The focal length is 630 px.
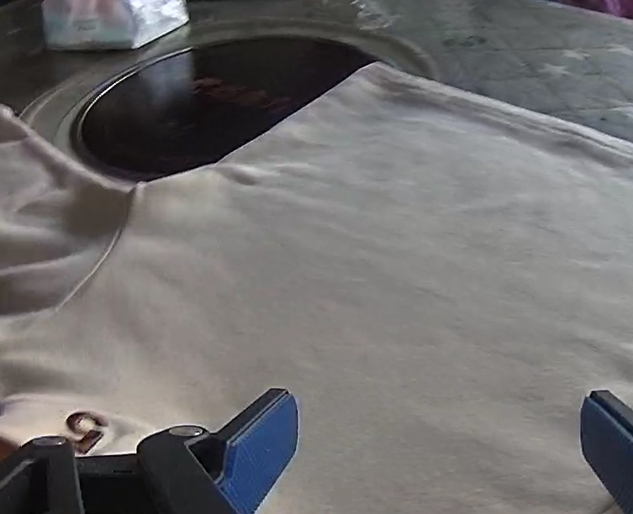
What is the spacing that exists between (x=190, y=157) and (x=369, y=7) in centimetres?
29.7

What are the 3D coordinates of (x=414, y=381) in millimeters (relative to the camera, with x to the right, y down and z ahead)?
(34, 44, 219)

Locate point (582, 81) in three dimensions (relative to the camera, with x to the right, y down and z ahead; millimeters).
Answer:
(193, -132, 420)

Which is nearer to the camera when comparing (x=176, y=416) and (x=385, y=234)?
(x=176, y=416)

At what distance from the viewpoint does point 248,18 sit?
1.880ft

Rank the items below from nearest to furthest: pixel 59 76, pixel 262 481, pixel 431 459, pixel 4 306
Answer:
pixel 262 481, pixel 431 459, pixel 4 306, pixel 59 76

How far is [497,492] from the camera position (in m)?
0.175

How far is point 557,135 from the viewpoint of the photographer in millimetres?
346

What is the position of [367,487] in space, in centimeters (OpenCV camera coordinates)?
(1.4, 7.2, 18.6)

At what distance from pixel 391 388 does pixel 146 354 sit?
9.6 centimetres

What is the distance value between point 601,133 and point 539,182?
7.6 centimetres

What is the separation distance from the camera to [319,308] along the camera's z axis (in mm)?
252

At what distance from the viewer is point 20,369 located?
0.228 metres

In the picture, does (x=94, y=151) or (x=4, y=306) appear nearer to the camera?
(x=4, y=306)

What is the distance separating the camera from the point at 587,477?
0.174 meters

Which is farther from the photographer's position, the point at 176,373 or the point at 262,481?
the point at 176,373

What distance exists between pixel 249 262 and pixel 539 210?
14.1 centimetres

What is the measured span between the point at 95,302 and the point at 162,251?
41mm

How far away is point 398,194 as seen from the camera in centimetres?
31.1

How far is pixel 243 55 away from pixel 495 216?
11.60 inches

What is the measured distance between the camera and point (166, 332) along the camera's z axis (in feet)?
0.813

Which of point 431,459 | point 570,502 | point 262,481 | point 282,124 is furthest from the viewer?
point 282,124

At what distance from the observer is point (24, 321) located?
25.2 cm
